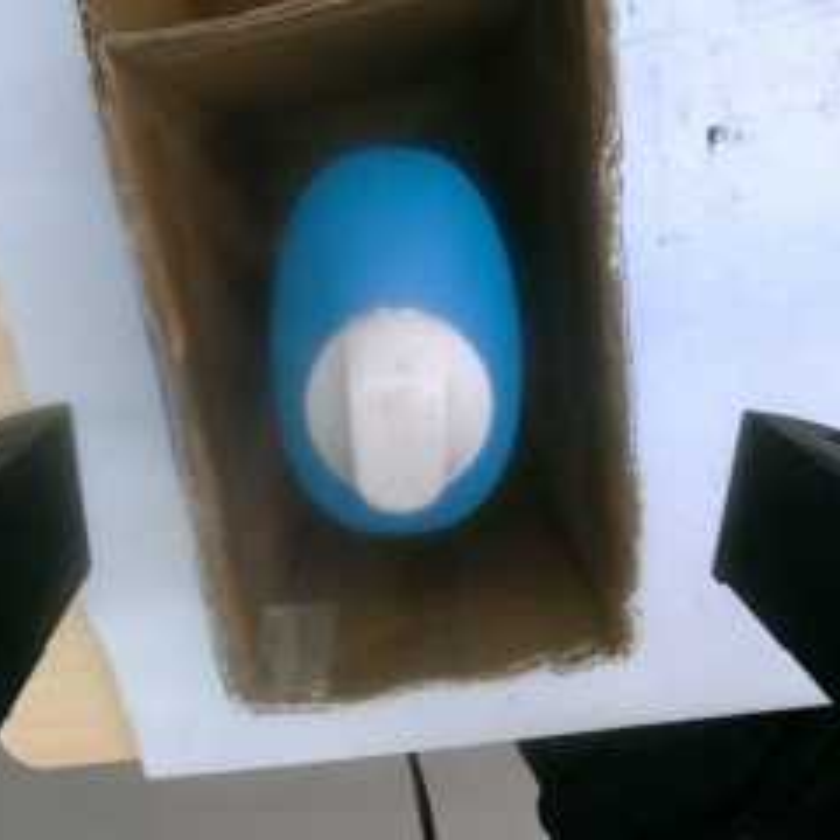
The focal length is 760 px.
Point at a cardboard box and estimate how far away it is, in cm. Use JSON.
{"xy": [540, 551], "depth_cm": 21.6}
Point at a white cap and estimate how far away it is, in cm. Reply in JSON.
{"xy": [400, 400], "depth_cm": 12.3}
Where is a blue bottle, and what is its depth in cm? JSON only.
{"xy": [393, 330], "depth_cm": 12.9}
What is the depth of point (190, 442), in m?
0.171
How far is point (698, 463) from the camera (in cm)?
32.3
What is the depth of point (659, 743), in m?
0.440
